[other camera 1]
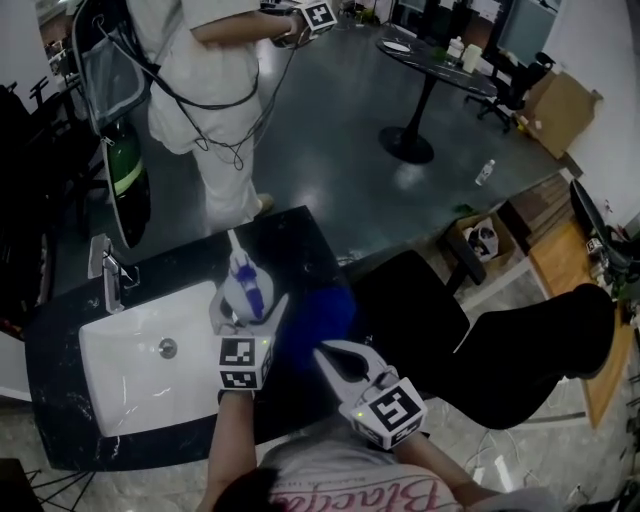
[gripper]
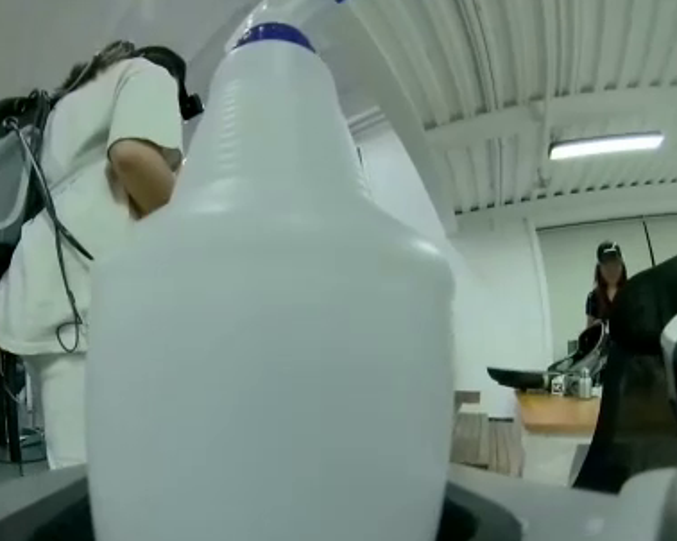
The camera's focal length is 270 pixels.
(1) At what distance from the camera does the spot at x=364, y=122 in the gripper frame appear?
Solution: 4.61 m
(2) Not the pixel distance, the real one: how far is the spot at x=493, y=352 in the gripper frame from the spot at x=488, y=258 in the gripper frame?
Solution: 1.22 m
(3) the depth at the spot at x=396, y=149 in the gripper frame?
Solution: 4.56 m
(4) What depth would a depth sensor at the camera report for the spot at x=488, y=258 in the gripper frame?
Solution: 3.71 m
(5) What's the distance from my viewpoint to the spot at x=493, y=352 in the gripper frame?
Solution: 3.40 m
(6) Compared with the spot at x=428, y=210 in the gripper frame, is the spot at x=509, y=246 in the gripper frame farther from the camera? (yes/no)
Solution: no
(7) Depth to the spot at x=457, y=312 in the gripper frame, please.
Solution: 3.73 m
